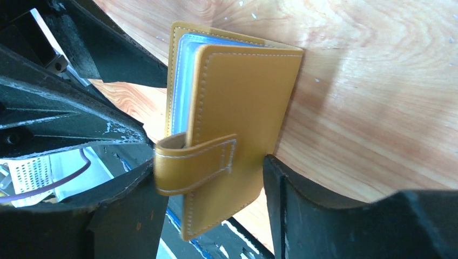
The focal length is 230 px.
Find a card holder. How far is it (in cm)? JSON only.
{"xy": [234, 69], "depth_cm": 10.0}
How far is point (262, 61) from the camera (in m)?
0.110
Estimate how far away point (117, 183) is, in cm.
9.0
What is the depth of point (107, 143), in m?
0.139
